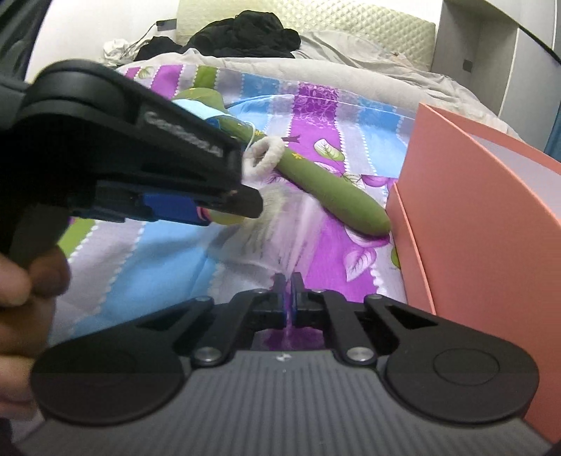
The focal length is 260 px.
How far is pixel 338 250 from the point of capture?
0.685 ft

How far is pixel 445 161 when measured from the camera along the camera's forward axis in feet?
0.465

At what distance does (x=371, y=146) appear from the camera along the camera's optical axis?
374 millimetres

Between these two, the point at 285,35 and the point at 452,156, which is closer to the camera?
the point at 452,156

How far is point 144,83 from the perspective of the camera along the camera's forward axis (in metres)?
0.451

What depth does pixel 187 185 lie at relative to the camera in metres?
0.094

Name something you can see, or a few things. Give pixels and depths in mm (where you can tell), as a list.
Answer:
- blurred clear packet [281, 225]
- orange box [473, 218]: 106 mm

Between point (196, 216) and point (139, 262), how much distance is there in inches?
2.34

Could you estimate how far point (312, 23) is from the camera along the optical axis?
135.3 centimetres

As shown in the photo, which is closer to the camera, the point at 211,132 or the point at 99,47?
the point at 211,132

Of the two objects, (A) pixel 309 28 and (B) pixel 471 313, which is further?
(A) pixel 309 28

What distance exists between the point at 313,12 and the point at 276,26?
0.796 m

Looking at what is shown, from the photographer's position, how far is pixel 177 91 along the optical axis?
46.3 cm

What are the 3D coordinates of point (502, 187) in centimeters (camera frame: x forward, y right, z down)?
(8.3, 9.4, -1.3)

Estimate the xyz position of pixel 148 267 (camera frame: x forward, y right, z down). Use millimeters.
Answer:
(168, -99, 37)

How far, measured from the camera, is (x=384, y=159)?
1.146ft

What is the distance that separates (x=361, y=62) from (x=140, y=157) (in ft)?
2.928

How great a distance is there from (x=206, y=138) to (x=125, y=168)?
0.098 ft
